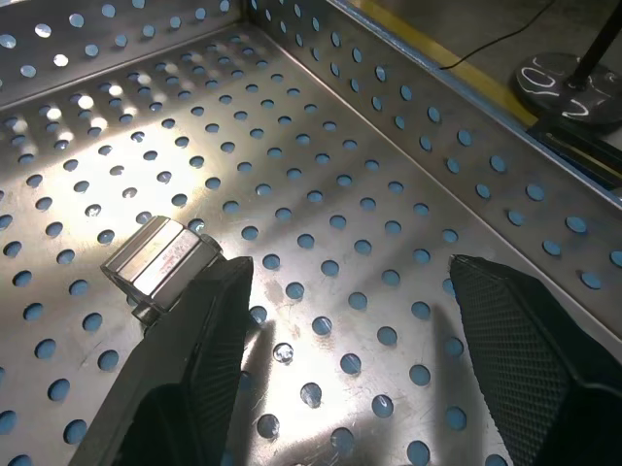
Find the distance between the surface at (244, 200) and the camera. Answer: 16.0 centimetres
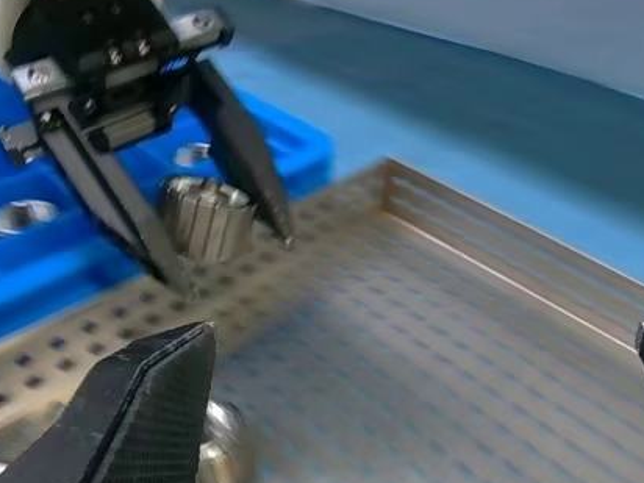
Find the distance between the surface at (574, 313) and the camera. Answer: 33.3 centimetres
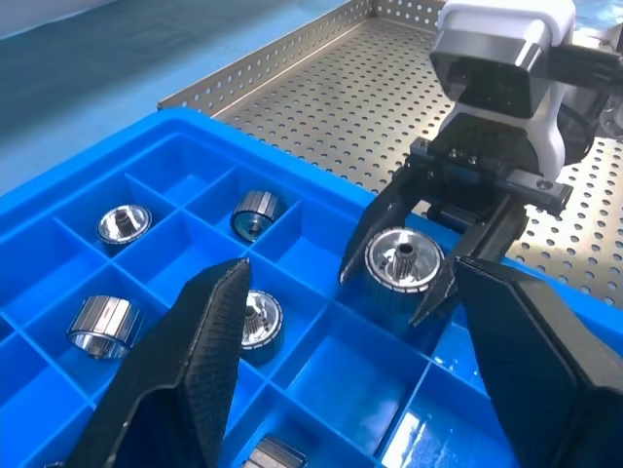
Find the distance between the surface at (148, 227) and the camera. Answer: 25.0 centimetres
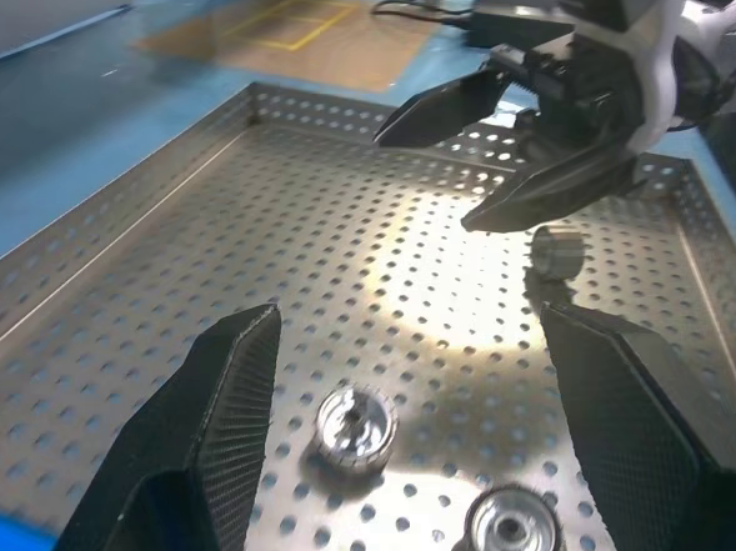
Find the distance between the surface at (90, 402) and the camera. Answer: 23.4 centimetres
